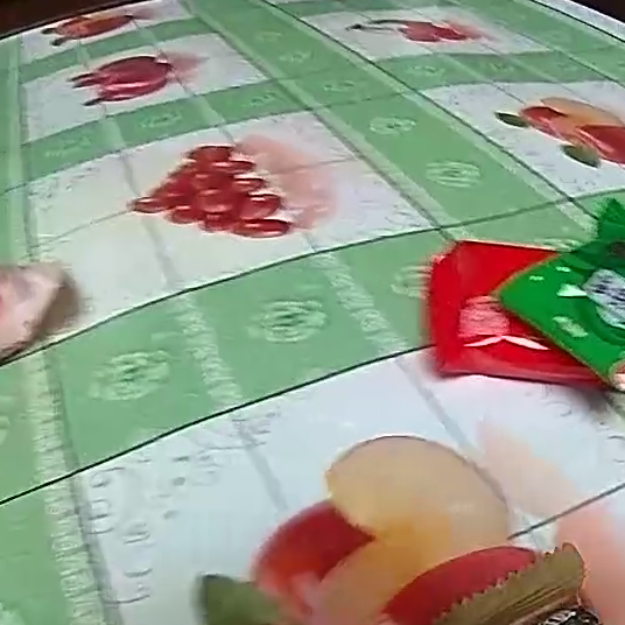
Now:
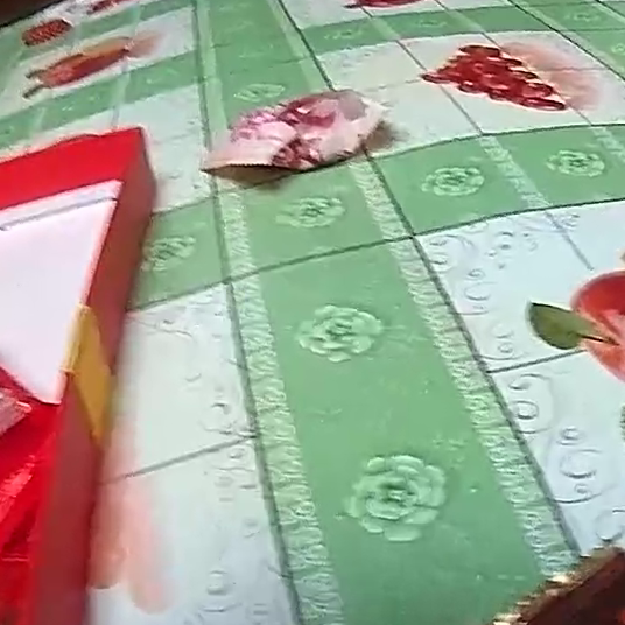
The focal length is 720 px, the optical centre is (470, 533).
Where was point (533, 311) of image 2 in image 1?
[203, 590]
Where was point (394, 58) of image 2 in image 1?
[109, 179]
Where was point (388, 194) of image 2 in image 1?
[58, 403]
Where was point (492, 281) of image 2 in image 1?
[158, 542]
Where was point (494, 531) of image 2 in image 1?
out of view
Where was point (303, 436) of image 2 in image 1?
out of view
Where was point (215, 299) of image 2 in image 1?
out of view
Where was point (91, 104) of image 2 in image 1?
out of view
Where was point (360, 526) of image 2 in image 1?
out of view
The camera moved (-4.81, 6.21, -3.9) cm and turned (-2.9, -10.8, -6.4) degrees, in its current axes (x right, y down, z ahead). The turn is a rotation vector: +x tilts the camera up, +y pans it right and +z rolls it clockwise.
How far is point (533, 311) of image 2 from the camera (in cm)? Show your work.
Match in image 1: (203, 590)
Lens distortion: too large to triangulate
Depth by eye ≈ 19.6 cm
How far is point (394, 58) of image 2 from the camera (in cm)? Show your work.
Match in image 1: (109, 179)
Lens distortion: too large to triangulate
Depth by eye ≈ 30.4 cm
